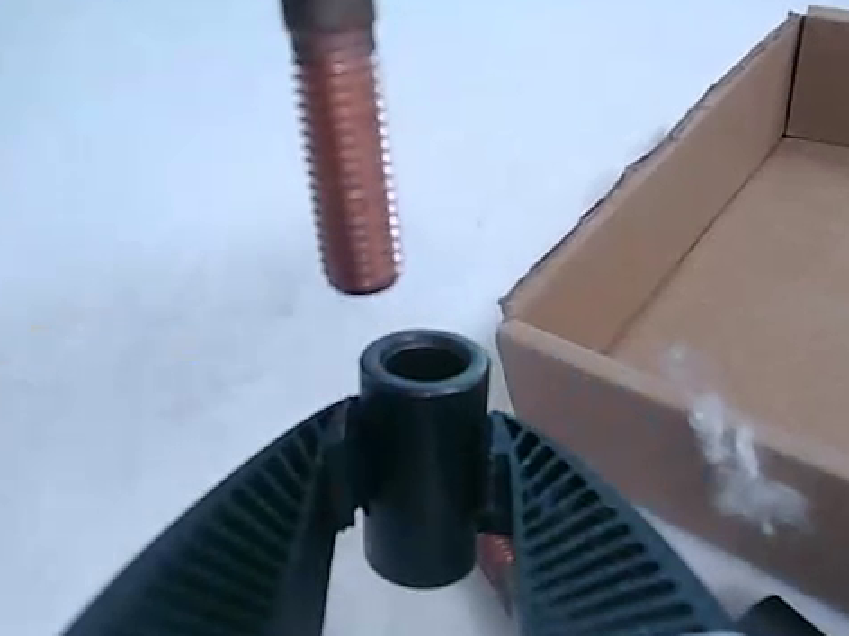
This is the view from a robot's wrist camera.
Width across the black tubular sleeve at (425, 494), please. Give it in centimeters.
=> Just about 1.9 cm.
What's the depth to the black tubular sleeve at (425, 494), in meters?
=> Depth: 0.118 m.
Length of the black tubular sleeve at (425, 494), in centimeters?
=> I make the black tubular sleeve at (425, 494) about 4.0 cm.
